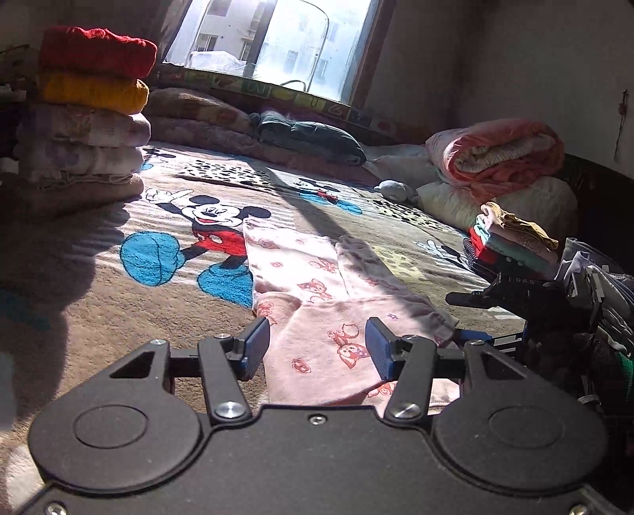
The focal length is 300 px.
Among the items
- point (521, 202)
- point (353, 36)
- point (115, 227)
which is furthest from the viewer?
point (353, 36)

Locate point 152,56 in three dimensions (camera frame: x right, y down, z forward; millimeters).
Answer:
(-247, -296, 313)

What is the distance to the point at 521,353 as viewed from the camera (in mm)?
268

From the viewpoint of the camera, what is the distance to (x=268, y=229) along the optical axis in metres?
0.47

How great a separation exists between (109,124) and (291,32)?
5.677 ft

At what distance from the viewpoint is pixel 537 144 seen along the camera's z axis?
89.1 cm

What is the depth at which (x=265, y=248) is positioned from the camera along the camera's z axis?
401 mm

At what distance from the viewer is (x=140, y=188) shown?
46.8 cm

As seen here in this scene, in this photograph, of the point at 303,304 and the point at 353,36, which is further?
the point at 353,36

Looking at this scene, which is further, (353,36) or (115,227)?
(353,36)

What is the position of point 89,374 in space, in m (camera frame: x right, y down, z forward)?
(-0.151, 0.079, 0.139)

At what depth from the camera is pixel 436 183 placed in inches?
49.38

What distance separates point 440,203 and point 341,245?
84.4cm

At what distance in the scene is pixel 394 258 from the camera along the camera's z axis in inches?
21.59

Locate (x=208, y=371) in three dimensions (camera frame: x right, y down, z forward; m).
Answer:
(-0.031, 0.033, 0.075)

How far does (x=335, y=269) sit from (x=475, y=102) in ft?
6.61

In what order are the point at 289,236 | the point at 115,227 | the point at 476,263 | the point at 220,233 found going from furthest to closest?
the point at 476,263 > the point at 289,236 > the point at 220,233 > the point at 115,227

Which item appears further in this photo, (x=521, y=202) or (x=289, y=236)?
(x=521, y=202)

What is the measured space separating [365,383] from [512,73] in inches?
83.11

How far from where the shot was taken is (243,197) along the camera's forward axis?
607mm

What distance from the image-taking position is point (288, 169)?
120.2cm

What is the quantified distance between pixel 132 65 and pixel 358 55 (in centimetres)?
180.7

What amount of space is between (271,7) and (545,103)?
1.79 metres
